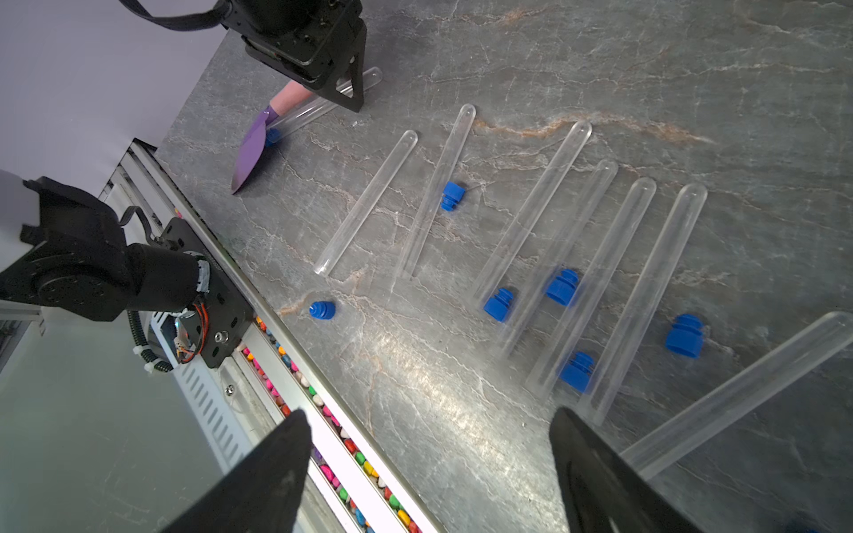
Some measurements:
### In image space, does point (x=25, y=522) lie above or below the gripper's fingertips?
below

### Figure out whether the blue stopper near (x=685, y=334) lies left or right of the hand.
right

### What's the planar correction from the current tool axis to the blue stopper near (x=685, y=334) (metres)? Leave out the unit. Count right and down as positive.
(0.145, 0.024)

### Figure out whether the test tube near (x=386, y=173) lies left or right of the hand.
left

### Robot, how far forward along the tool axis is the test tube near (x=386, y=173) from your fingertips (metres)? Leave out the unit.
0.221

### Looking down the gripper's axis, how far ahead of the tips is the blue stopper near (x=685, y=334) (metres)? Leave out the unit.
0.073

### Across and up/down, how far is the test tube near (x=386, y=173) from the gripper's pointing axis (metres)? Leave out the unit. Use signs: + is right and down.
(-0.042, -0.030)

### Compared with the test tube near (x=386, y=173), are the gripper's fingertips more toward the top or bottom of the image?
bottom

